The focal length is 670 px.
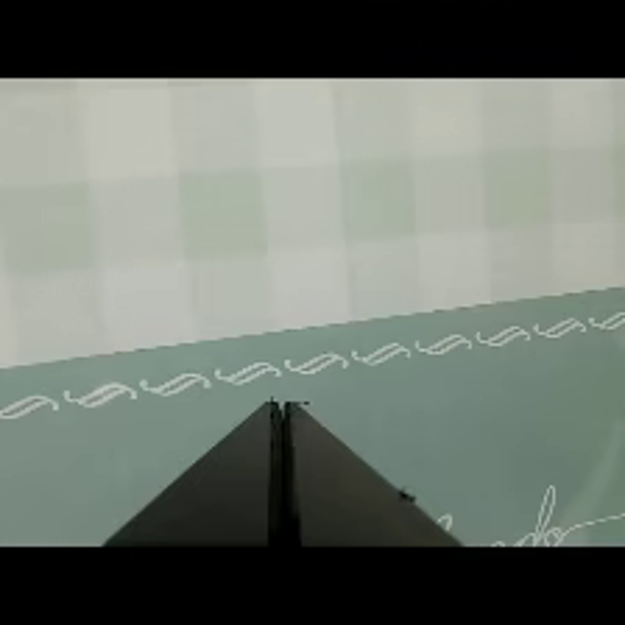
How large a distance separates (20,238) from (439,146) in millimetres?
202

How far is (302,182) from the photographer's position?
1.045ft

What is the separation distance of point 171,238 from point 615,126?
9.57 inches

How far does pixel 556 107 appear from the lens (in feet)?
1.144

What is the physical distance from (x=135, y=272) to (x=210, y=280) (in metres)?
0.034

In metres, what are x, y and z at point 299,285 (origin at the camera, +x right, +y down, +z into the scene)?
(0.004, -0.018, 0.324)

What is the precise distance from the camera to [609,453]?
1.245 ft

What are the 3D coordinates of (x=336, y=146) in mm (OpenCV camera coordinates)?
(21, -85, 321)

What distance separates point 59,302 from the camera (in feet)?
0.972

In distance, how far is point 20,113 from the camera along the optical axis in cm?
28.5

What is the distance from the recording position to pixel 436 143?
13.14 inches

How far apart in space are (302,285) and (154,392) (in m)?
0.086

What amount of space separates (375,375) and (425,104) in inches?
5.37

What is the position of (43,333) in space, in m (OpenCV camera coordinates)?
(-0.110, 0.004, 0.296)

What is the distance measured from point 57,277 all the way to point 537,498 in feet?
0.906

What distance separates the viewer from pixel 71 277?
0.972 feet

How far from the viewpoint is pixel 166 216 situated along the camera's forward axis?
304mm

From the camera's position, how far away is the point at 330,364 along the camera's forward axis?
1.090 feet
